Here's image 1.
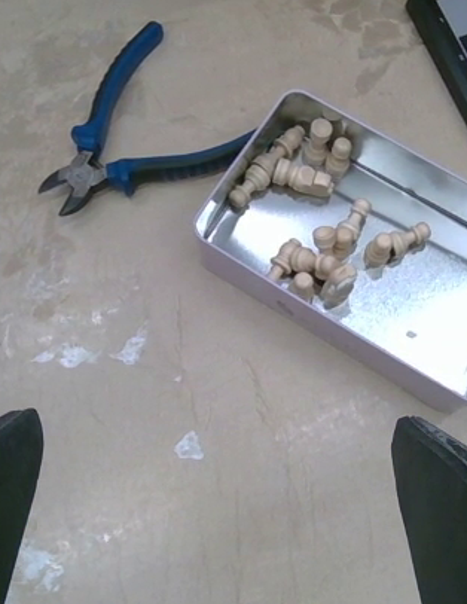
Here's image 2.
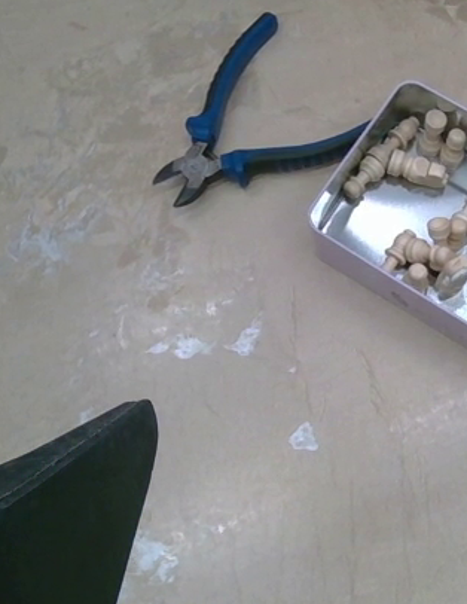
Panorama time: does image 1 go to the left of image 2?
No.
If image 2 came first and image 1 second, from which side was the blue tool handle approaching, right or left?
Right.
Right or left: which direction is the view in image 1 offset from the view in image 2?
Right.
